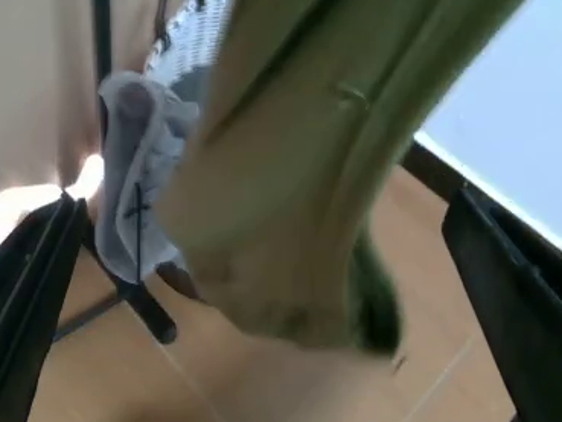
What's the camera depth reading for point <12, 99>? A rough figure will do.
77 centimeters

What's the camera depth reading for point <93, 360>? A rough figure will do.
83 centimeters

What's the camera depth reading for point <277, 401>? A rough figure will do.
88 centimeters

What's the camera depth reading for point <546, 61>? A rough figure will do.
106 centimeters

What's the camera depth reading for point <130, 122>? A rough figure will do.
51 centimeters

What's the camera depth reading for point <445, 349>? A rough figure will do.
104 centimeters

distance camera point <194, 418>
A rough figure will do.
82 centimeters

